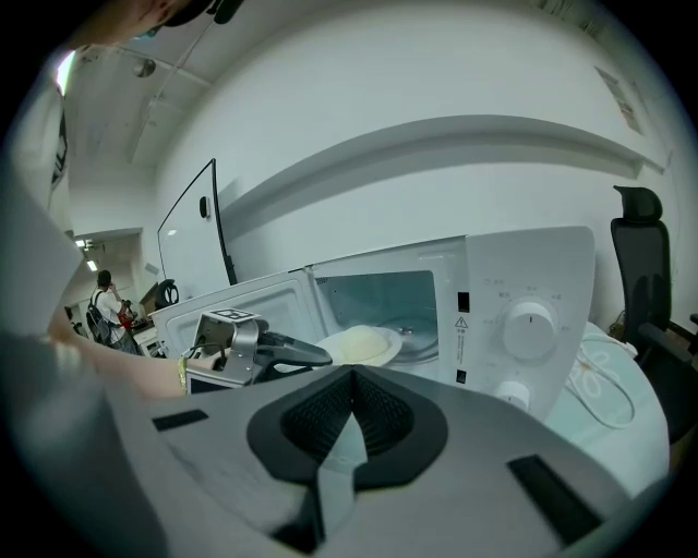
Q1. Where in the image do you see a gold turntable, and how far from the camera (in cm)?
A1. I'd need a view that shows the gold turntable, and this one doesn't.

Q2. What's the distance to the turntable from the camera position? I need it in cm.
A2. The estimated depth of the turntable from the camera is 37.7 cm.

